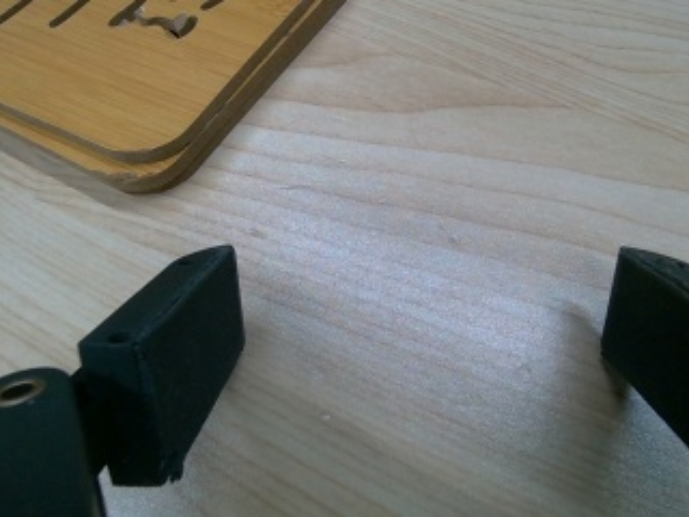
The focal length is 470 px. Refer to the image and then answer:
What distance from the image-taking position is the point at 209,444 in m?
0.097

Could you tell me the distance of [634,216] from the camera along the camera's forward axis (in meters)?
0.111

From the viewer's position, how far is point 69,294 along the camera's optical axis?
11.4 centimetres

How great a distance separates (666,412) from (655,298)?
0.018 meters

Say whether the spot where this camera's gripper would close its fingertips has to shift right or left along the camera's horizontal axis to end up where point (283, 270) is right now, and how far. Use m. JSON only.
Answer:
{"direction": "left", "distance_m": 0.033}

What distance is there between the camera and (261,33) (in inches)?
5.47

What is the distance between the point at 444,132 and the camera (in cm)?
12.7

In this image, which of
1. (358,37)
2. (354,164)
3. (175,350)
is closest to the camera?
(175,350)

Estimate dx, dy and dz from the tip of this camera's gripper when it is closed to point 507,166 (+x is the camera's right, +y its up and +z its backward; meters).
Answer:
(0.025, 0.033, -0.010)

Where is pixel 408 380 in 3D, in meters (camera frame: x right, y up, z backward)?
(0.014, -0.026, -0.098)

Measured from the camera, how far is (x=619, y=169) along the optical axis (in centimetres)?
11.8

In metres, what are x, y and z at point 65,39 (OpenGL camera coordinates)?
(-0.080, 0.063, -0.141)

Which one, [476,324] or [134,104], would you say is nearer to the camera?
[476,324]

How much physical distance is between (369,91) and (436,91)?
19mm

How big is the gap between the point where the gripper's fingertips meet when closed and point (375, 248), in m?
0.015

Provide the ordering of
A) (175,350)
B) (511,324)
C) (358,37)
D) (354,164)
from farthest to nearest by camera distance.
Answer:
(358,37)
(354,164)
(511,324)
(175,350)

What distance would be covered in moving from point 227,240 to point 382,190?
0.133 feet

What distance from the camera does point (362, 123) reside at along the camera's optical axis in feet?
0.428

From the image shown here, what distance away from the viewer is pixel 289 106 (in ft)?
0.444

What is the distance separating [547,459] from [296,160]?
9.3 centimetres

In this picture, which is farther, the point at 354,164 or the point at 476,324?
the point at 354,164

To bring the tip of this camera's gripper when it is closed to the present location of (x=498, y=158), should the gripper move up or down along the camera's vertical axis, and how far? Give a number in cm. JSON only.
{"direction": "up", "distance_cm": 3.5}

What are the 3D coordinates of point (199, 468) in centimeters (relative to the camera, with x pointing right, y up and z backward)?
(-2.9, -4.2, -9.5)

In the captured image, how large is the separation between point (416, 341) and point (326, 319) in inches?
0.82

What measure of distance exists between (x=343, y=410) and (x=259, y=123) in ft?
0.267

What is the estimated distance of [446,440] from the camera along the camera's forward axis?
93 millimetres

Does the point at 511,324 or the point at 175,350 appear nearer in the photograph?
the point at 175,350
